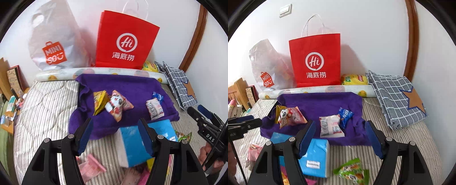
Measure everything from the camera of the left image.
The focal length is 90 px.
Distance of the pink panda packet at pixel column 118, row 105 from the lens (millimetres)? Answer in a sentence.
Looking through the camera, the pink panda packet at pixel column 118, row 105 is about 207 millimetres away.

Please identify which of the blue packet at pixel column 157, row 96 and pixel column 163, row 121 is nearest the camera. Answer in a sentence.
Checking the blue packet at pixel column 157, row 96 against pixel column 163, row 121, the one with less depth is pixel column 163, row 121.

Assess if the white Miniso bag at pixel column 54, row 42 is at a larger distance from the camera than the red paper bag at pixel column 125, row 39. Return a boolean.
False

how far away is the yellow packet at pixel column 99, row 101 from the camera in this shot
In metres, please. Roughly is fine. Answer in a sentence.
Relative to the camera, the yellow packet at pixel column 99, row 101 sits at a depth of 0.22 metres.

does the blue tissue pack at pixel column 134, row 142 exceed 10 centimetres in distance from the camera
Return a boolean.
True

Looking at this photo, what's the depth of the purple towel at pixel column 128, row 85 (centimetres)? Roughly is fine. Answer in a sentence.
The purple towel at pixel column 128, row 85 sits 35 centimetres from the camera.

